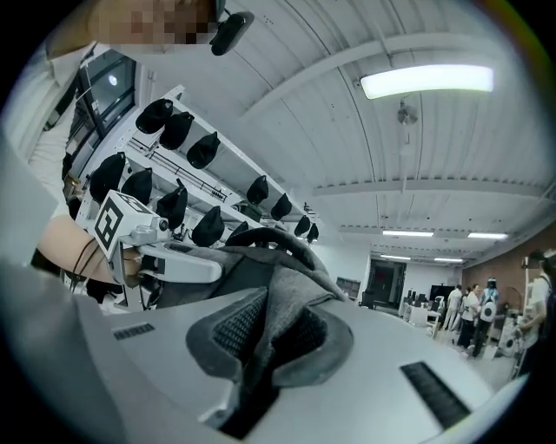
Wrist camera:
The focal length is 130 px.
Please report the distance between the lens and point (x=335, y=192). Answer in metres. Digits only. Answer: 2.383
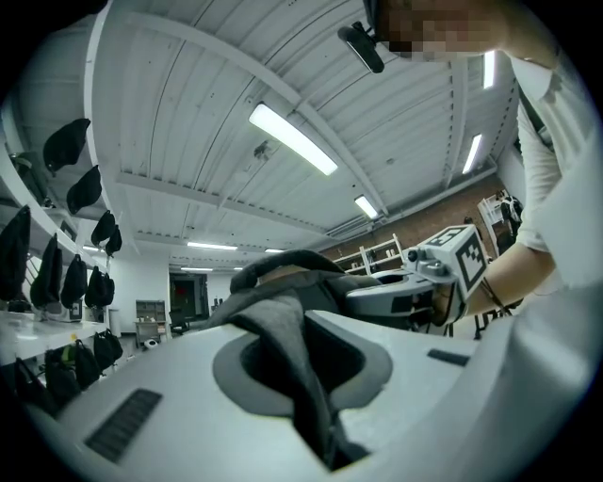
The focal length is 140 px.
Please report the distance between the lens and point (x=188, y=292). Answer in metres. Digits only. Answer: 4.366
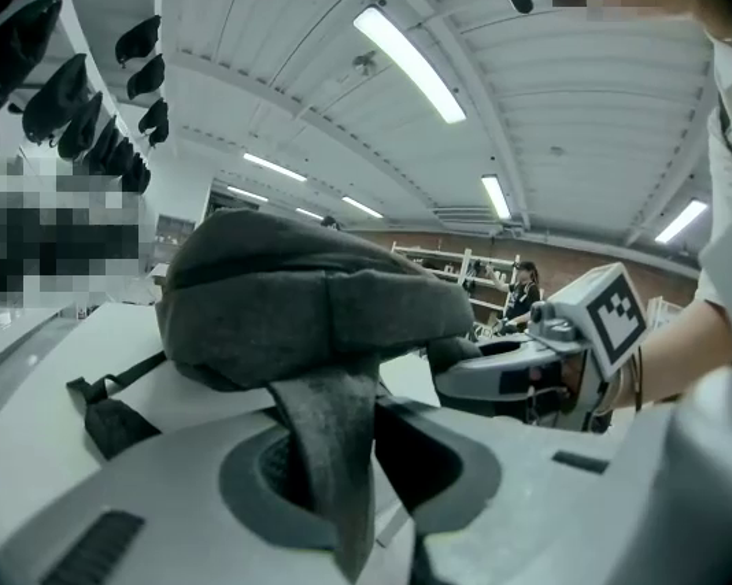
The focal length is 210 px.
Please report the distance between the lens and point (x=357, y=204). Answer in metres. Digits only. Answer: 4.471
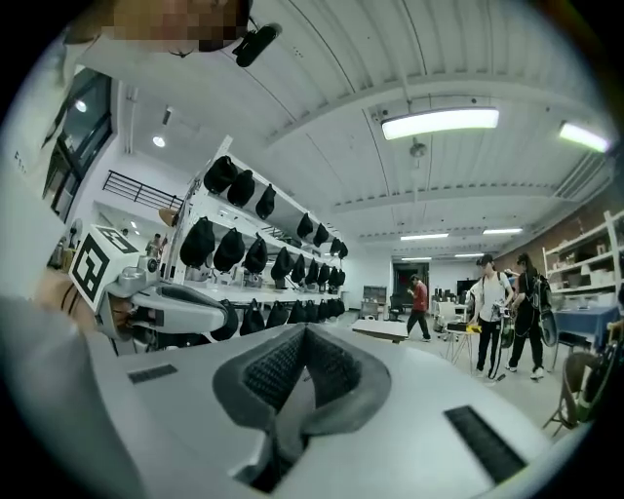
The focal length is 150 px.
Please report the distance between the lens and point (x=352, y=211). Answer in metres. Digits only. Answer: 3.006
